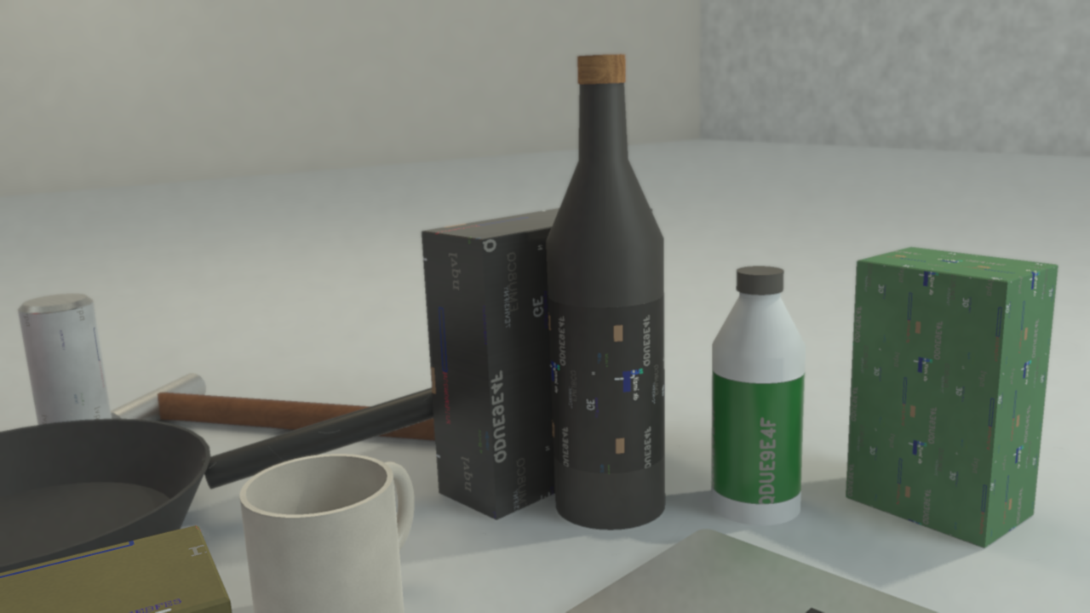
is the camera less than 1 m away from the bottle seen at (757,404)
(yes/no) yes
Camera-to-box seen at (949,388) range? about 0.558 m
is the spot at pixel (691,45) nearer to camera compared to the mug seen at (329,543)
(yes/no) no
Work out how far the can seen at (64,358) is from the camera's viewpoint. about 0.706 m
Are the camera and the spot at pixel (545,80) separated by more than 8.4 m? (yes/no) no
